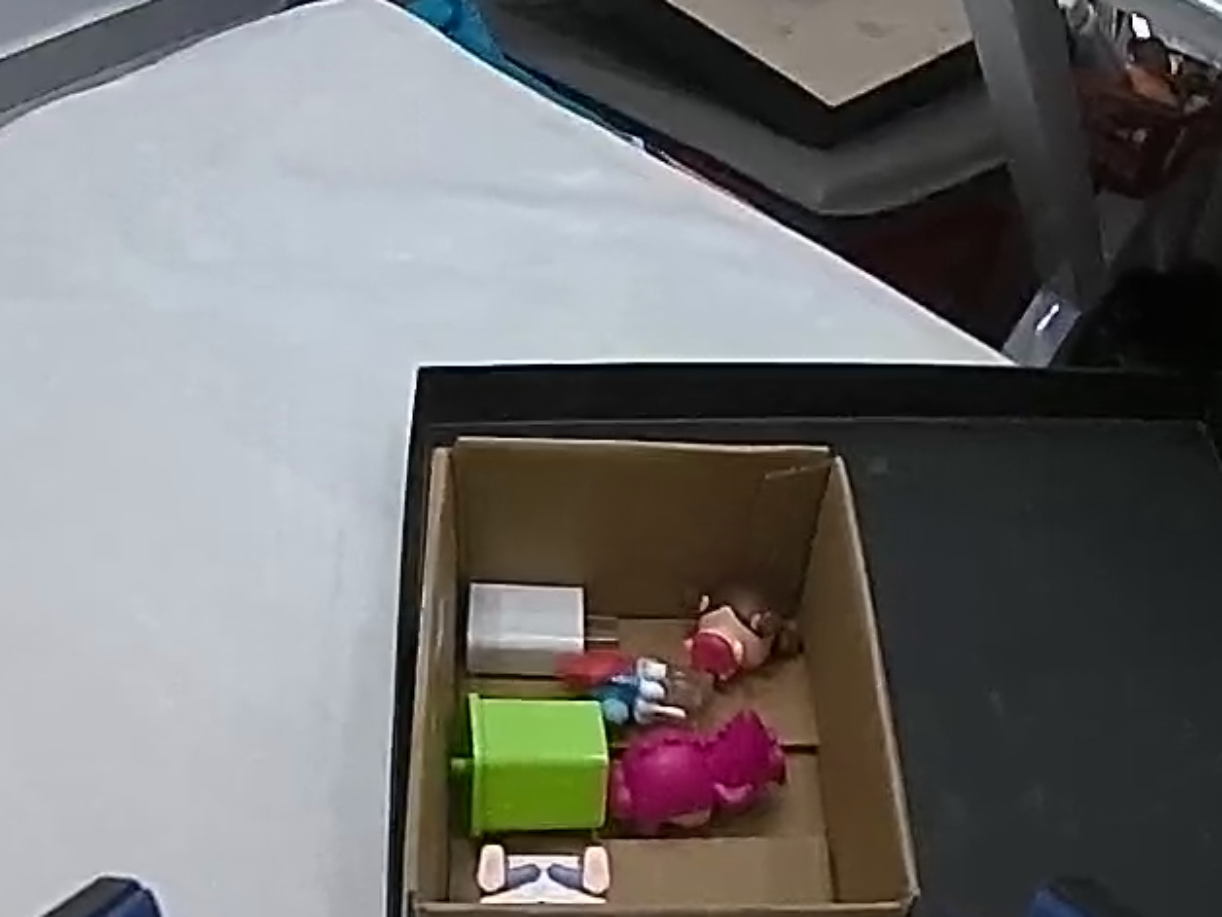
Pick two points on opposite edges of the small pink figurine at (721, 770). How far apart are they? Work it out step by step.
Physical size: about 6.4 cm
Opposite edges: (610, 796), (784, 756)
Apparent size = sqrt((784 - 610)^2 + (796 - 756)^2) = 179 px
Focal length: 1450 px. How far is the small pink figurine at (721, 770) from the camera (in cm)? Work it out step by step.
Depth = focal length * physical size / apparent size = 1450 * 6.4 / 179 = 51.8 cm
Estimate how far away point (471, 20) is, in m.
0.991
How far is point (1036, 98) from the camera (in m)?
0.785
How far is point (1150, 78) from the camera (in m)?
0.921
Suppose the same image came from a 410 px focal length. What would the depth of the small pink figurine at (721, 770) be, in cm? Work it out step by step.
Depth = focal length * physical size / apparent size = 410 * 6.4 / 179 = 14.7 cm
